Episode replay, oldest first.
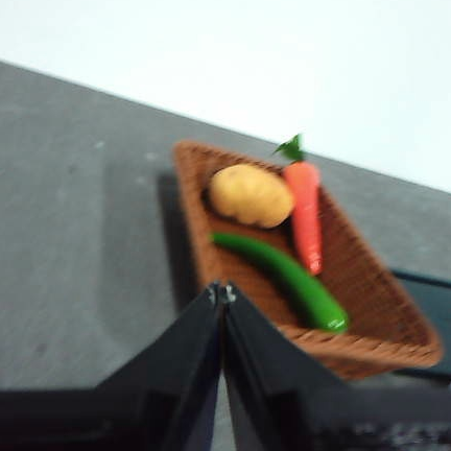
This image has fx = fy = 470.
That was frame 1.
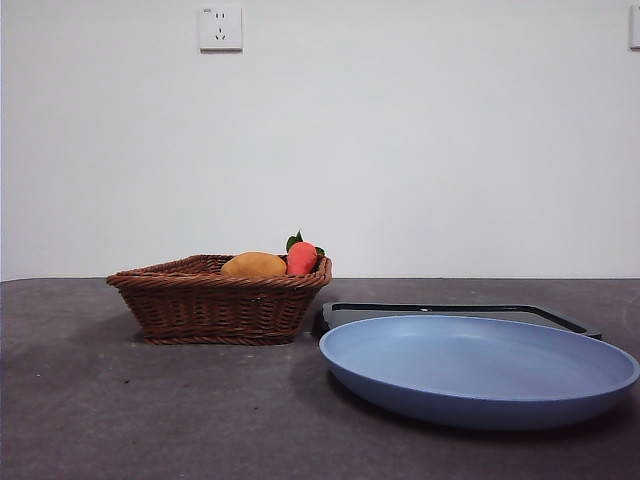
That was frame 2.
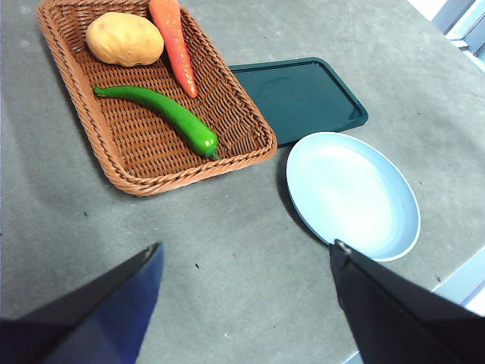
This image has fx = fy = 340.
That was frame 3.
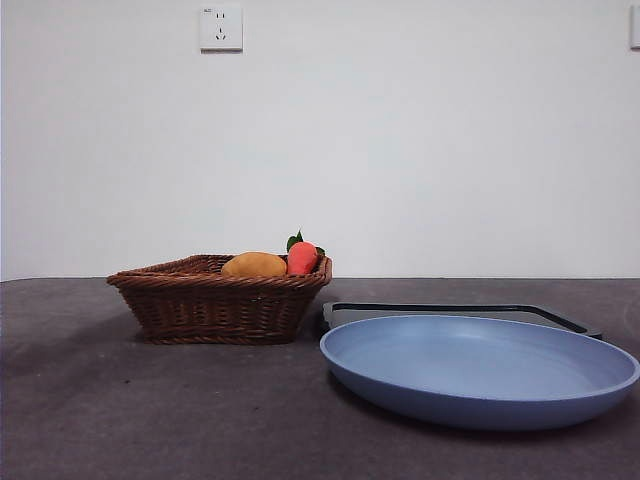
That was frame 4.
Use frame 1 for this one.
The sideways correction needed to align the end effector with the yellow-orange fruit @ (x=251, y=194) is 0.030m right.
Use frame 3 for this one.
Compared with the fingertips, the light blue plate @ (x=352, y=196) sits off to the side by 0.146m right.
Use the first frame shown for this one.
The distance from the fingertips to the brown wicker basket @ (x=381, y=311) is 0.323m.
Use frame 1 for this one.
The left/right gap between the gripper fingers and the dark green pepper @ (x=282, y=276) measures 0.055m right.
